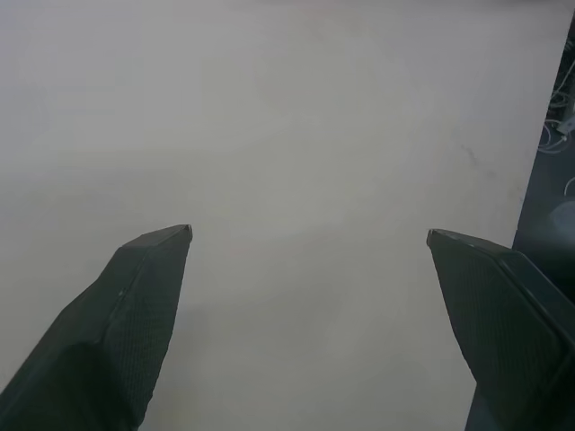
- From the viewpoint of this shot, is the spot at pixel [529, 146] under 32 cm away?
1) Yes
2) No
- 1)
- how far apart the spot at pixel [529, 146] and the spot at pixel [508, 265]
1) 88.9 cm
2) 29.5 cm
3) 17.0 cm
4) 51.2 cm
- 3)
- Which is farther from the spot the photo was taken from, the spot at pixel [136, 388] or the spot at pixel [484, 180]?
1) the spot at pixel [136, 388]
2) the spot at pixel [484, 180]
- 2)
- What's the range from the camera to the spot at pixel [160, 303]?
1) 7.5 cm
2) 3.5 cm
- 1)
- Tell me how far into the scene the spot at pixel [128, 278] sits, measured from the camera.
1) 6.5 cm
2) 10.1 cm
3) 15.8 cm
- 1)
- What's the distance to the spot at pixel [456, 309] from the camera position?
1) 2.4 cm
2) 4.4 cm
3) 1.3 cm
4) 8.3 cm
- 4)
- Using depth, how far is the spot at pixel [128, 278] from the spot at pixel [136, 388]? Give it in cm.
- 2.0 cm.
- What distance separates the spot at pixel [160, 303] from the spot at pixel [456, 309]?
1) 6.8 cm
2) 13.9 cm
3) 28.4 cm
4) 3.3 cm
- 1)
